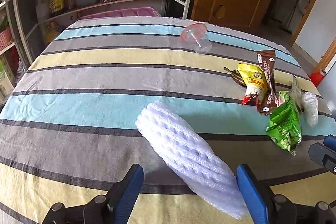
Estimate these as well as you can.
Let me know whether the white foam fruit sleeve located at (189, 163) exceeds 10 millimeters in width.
Yes.
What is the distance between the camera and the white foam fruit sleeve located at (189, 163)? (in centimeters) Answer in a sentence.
The white foam fruit sleeve located at (189, 163) is at a depth of 11.6 centimeters.
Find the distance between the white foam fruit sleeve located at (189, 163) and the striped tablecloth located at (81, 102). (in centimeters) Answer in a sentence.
From the white foam fruit sleeve located at (189, 163) to the striped tablecloth located at (81, 102) it is 13.6 centimeters.
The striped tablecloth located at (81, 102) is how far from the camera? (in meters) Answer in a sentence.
The distance between the lens and the striped tablecloth located at (81, 102) is 0.150 meters.
